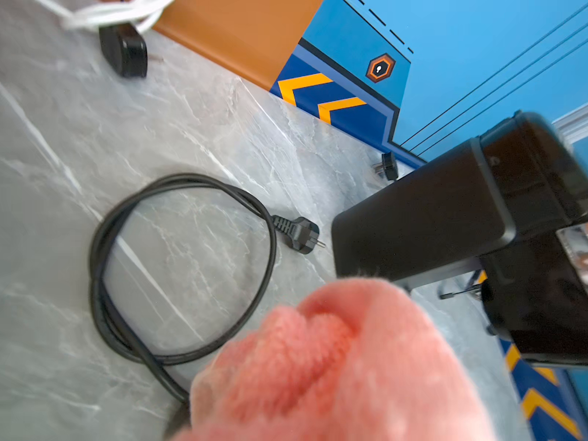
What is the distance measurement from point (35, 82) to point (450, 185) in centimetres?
37.0

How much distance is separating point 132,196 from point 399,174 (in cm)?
50.4

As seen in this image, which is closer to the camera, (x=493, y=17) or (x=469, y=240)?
(x=469, y=240)

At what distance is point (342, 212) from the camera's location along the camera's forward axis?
376mm

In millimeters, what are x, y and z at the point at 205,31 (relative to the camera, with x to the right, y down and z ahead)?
(-117, -238, 336)

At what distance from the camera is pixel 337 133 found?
0.46m

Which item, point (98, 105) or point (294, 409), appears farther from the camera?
point (98, 105)

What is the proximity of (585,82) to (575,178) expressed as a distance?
1.609 feet

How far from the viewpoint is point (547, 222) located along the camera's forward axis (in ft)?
0.54

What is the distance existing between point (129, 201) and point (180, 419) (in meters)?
0.16

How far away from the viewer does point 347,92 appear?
42.6 centimetres

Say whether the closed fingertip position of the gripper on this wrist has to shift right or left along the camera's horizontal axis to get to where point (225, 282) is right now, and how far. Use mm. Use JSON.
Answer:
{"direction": "left", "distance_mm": 69}

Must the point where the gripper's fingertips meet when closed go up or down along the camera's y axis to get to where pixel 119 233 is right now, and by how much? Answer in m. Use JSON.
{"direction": "up", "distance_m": 0.039}

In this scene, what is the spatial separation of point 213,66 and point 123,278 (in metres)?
0.28

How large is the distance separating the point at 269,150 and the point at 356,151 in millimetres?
204

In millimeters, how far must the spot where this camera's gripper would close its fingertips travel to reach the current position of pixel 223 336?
146

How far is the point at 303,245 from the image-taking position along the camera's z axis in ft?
0.93

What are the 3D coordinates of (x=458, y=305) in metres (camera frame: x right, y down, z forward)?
(0.323, 0.156, 0.465)

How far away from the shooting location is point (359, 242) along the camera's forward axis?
305mm

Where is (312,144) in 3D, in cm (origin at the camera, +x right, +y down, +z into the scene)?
(3.1, -11.6, 39.8)

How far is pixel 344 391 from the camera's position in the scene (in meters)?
0.06

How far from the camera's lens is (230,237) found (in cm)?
25.9

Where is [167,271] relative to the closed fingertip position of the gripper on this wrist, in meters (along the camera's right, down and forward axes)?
(-0.112, -0.009, 0.120)

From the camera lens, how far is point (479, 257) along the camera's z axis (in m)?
0.21

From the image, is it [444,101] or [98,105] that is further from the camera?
[444,101]

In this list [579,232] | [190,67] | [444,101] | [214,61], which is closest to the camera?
[579,232]

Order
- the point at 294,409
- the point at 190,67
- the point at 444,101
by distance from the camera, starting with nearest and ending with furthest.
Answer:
the point at 294,409
the point at 190,67
the point at 444,101
